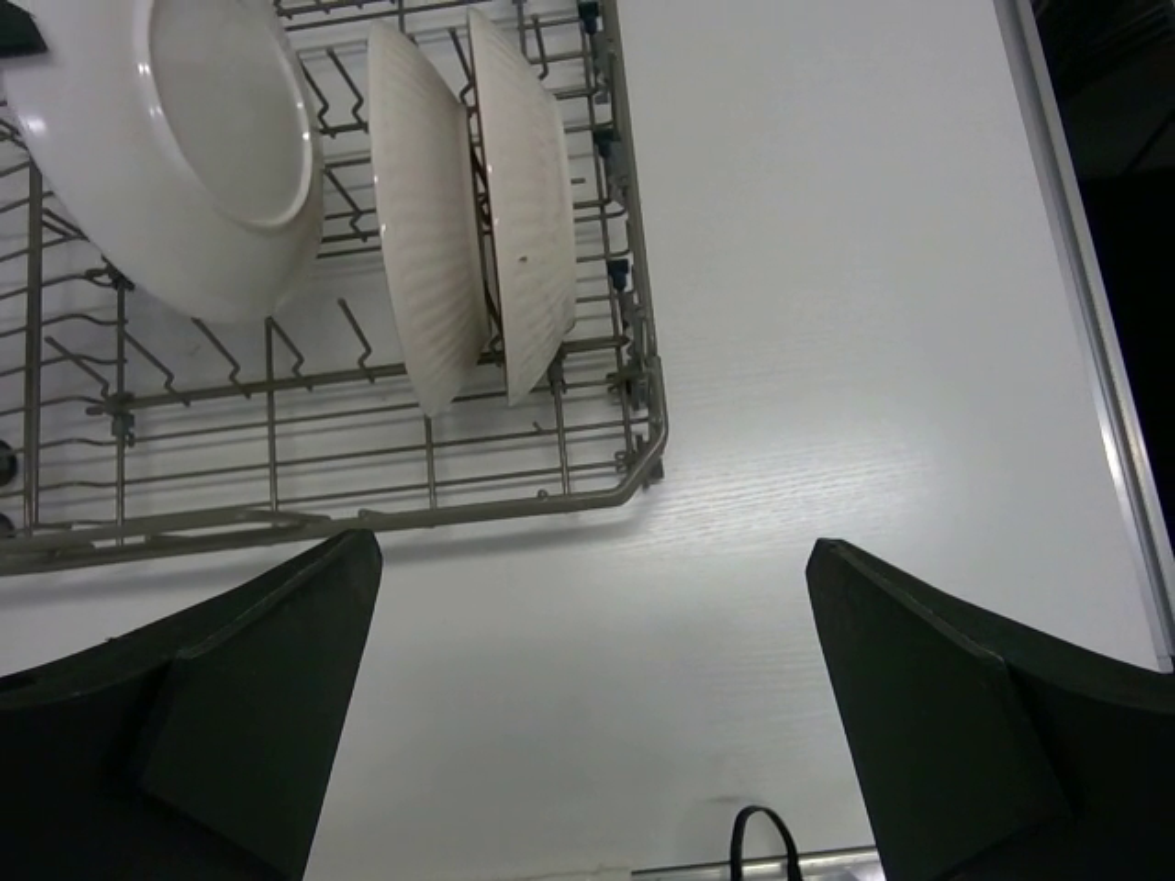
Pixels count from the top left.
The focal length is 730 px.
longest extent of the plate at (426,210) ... 171 mm
